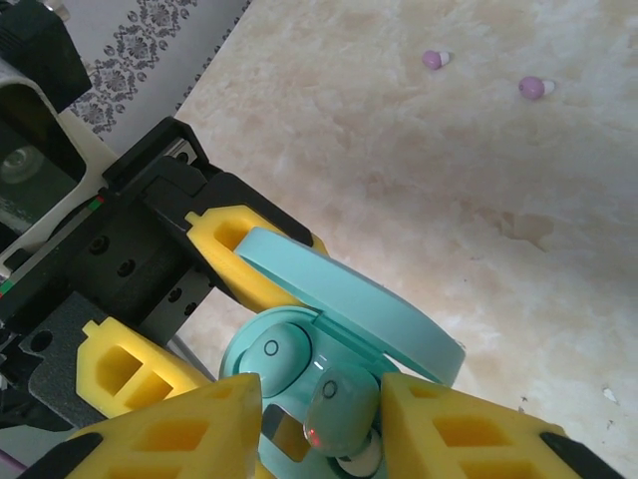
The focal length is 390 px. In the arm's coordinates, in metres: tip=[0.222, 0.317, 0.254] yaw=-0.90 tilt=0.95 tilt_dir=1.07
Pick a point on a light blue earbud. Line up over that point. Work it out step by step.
Light blue earbud: at (277, 356)
Spot straight below the gripper: (321, 392)
Offset right in the picture ≈ -0.013 m
Offset up in the picture ≈ 0.009 m
Picture right, in the arm's axes = (cos(yaw), sin(yaw)) = (cos(-0.90), sin(-0.90)) = (0.622, -0.783)
Picture up, in the arm's axes = (-sin(yaw), cos(yaw)) = (0.783, 0.622)
Move = offset right × picture right + offset up × picture up = -0.013 × (0.622, -0.783) + 0.009 × (0.783, 0.622) = (-0.001, 0.016) m
Goal = tip + move = (0.222, 0.317) + (-0.001, 0.016) = (0.221, 0.333) m
Distance to move = √((-0.001)² + 0.016²) = 0.016 m
Lined up already (within 0.02 m)? 0.016 < 0.02, so yes
